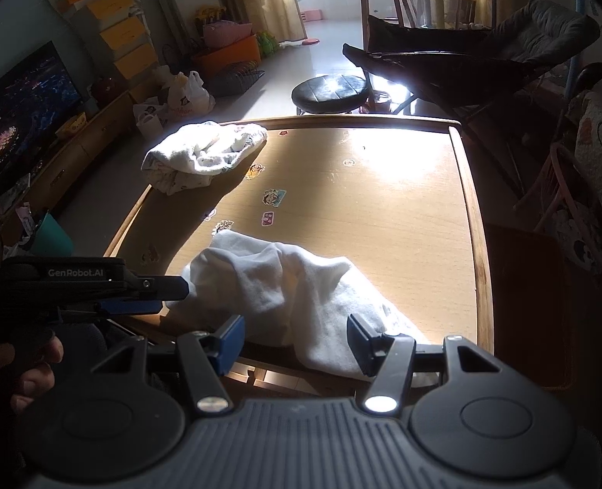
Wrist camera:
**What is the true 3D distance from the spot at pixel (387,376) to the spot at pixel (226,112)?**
1811 mm

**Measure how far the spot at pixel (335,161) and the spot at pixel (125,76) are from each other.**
2128 mm

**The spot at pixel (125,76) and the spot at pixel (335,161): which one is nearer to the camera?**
the spot at pixel (335,161)

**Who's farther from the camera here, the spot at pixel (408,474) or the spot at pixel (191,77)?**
the spot at pixel (191,77)

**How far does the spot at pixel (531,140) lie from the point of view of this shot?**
911 mm

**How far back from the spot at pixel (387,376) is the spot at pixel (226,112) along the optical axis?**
1527 mm

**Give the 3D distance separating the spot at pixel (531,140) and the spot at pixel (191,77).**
1866 mm

